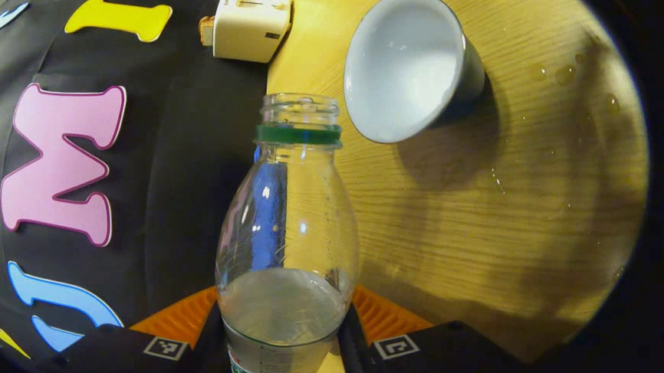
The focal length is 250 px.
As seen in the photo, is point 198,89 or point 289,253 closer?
point 289,253

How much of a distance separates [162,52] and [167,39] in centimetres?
4.3

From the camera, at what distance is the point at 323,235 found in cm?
8.2

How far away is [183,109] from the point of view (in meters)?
0.354

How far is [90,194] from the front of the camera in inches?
9.76

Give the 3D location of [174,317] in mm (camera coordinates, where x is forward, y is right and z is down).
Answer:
(73, -61, 66)

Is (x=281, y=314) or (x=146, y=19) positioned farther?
(x=146, y=19)

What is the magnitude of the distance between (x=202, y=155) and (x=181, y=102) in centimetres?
12.3

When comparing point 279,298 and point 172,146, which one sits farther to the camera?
point 172,146

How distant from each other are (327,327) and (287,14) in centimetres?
46.5

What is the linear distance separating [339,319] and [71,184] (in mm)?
447

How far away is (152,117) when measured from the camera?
319mm

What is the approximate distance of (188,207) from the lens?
355 mm

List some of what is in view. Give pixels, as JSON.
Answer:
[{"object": "white teacup", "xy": [405, 67]}, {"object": "clear plastic bottle", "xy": [287, 253]}]

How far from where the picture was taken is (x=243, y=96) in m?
0.426

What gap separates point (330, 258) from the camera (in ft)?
0.272

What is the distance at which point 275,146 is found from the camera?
7.8 cm

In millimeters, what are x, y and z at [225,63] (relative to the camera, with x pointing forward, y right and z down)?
(404, -206, -287)
